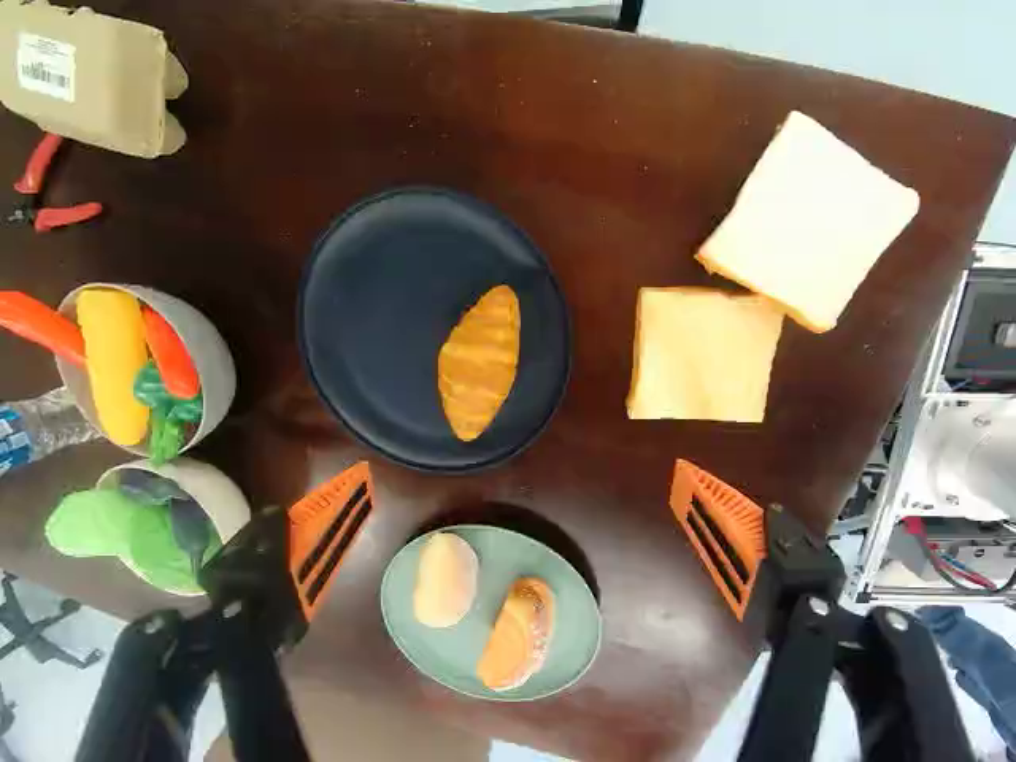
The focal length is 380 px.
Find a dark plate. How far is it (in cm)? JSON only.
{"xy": [375, 340], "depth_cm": 36.1}
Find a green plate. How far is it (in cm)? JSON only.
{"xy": [558, 664], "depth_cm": 44.8}
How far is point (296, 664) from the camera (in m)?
0.517
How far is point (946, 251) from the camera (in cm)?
27.8
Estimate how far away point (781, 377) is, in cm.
32.5
